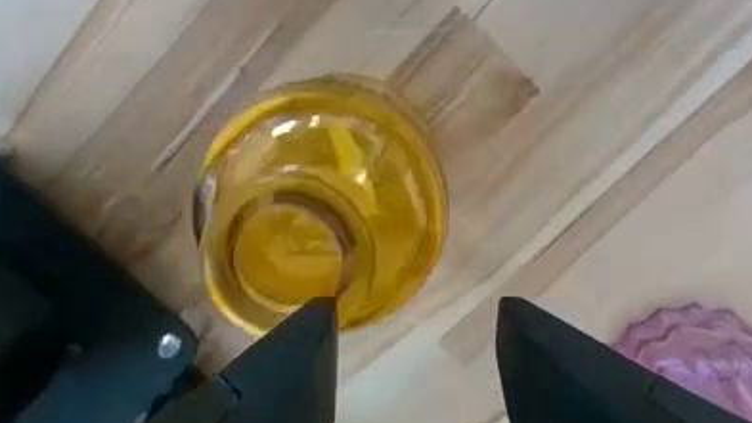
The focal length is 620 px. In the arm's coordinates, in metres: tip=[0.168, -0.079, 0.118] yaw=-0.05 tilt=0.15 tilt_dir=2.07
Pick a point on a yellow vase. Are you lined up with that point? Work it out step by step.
Yellow vase: pixel (322, 222)
Going straight down, the gripper lands at: (425, 248)
Error right in the picture: about -0.025 m
Error up in the picture: about 0.009 m
Picture right, in the arm's axes = (cos(yaw), sin(yaw)) = (cos(-0.05), sin(-0.05)) = (0.999, -0.050)
Picture up, in the arm's axes = (-sin(yaw), cos(yaw)) = (0.050, 0.999)
Move = error right * picture right + error up * picture up = -0.025 * (0.999, -0.050) + 0.009 * (0.050, 0.999) = (-0.025, 0.010) m
New position = tip + move = (0.168, -0.079) + (-0.025, 0.010) = (0.143, -0.069) m
Length of the move = sqrt((-0.025)^2 + 0.010^2) = 0.027 m
Lined up (within 0.02 m)? 0.027 >= 0.02, so no
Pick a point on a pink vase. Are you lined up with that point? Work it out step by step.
Pink vase: pixel (729, 376)
Going straight down, the gripper lands at: (425, 248)
Error right in the picture: about 0.106 m
Error up in the picture: about -0.059 m
Picture right, in the arm's axes = (cos(yaw), sin(yaw)) = (cos(-0.05), sin(-0.05)) = (0.999, -0.050)
Picture up, in the arm's axes = (-sin(yaw), cos(yaw)) = (0.050, 0.999)
Move = error right * picture right + error up * picture up = 0.106 * (0.999, -0.050) + (-0.059) * (0.050, 0.999) = (0.103, -0.064) m
New position = tip + move = (0.168, -0.079) + (0.103, -0.064) = (0.271, -0.143) m
Length of the move = sqrt(0.103^2 + (-0.064)^2) = 0.121 m
Lined up (within 0.02 m)? 0.121 >= 0.02, so no
